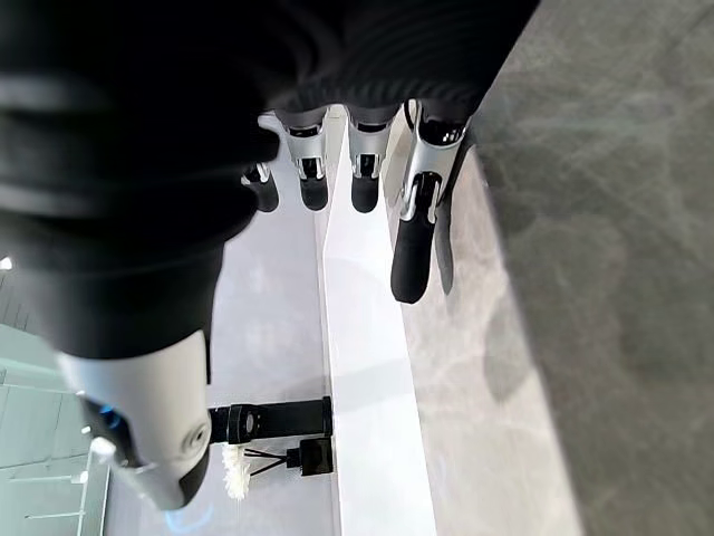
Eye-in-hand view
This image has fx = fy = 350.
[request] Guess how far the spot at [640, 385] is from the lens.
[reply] 8.6 cm
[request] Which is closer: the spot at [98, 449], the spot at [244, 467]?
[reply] the spot at [98, 449]
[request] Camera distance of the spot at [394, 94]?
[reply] 7.5 cm
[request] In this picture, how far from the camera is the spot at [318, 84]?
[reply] 6.8 cm
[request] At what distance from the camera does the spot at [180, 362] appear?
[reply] 6.2 cm
